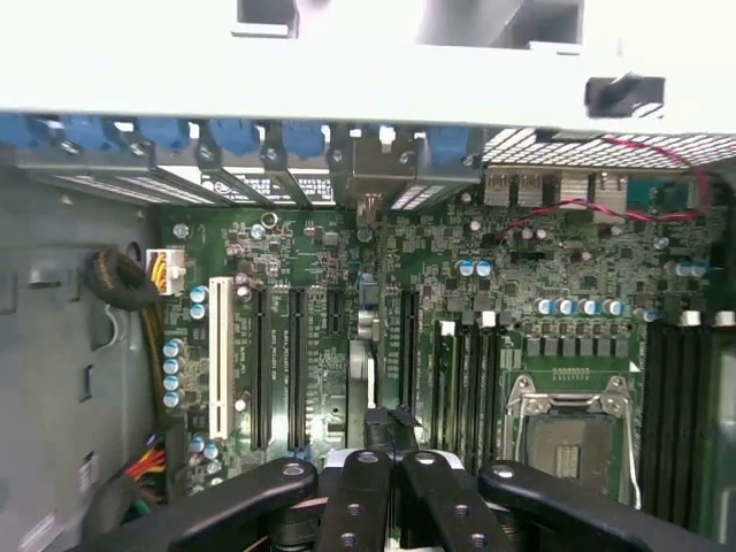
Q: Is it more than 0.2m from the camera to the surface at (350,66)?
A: no
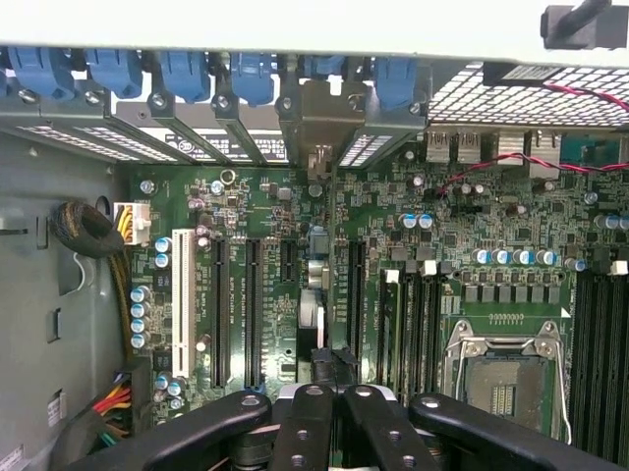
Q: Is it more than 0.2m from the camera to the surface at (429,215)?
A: yes
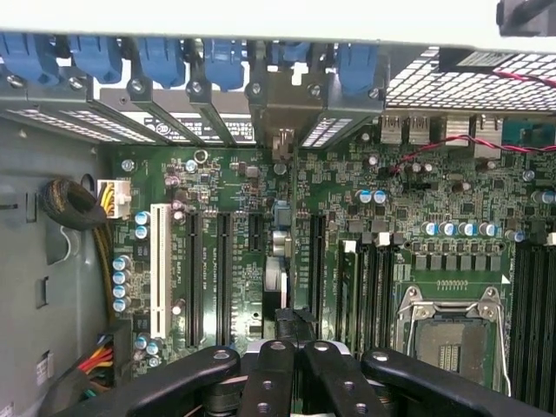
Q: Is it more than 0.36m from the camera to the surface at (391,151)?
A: no
